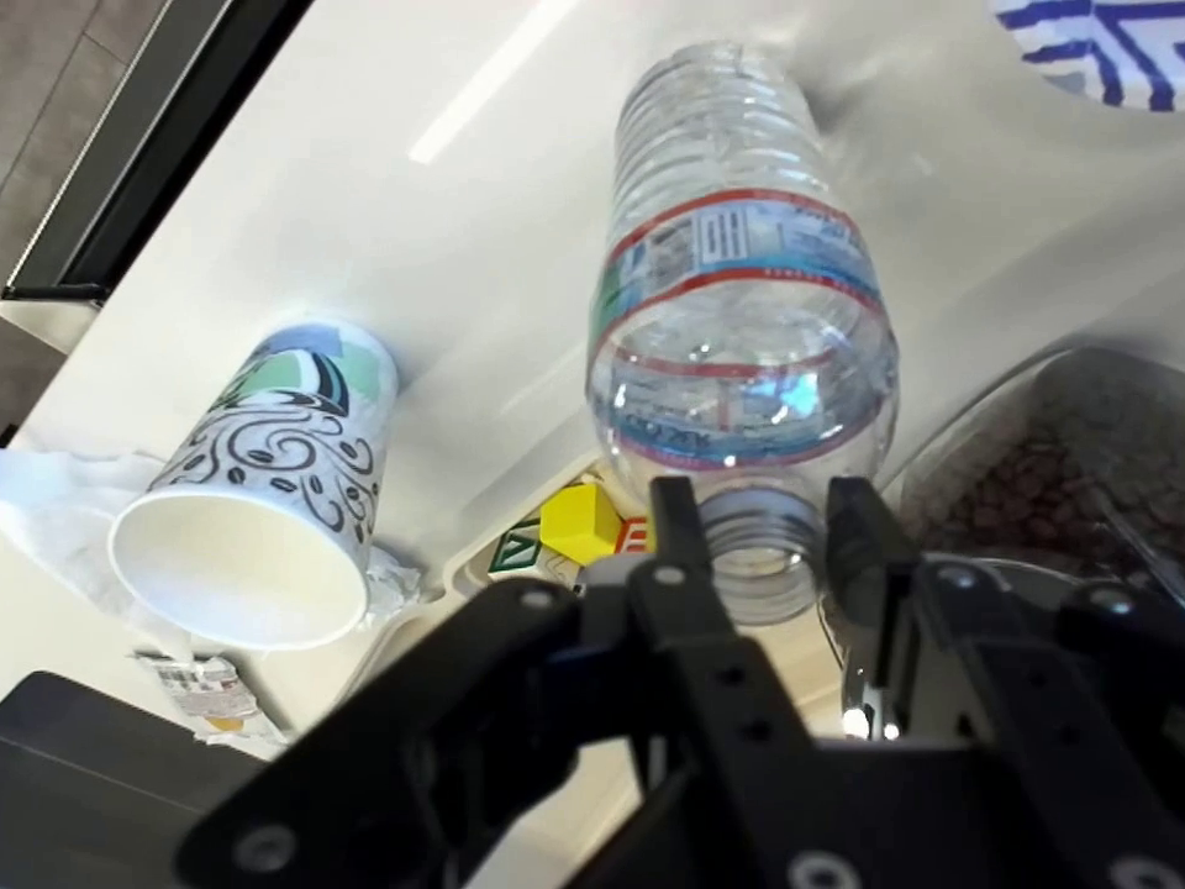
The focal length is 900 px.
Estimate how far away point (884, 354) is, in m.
0.186
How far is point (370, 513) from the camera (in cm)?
33.3
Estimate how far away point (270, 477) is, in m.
0.295
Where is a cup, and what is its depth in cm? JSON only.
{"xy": [283, 457], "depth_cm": 30.3}
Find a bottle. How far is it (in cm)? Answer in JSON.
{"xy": [740, 322], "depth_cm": 18.3}
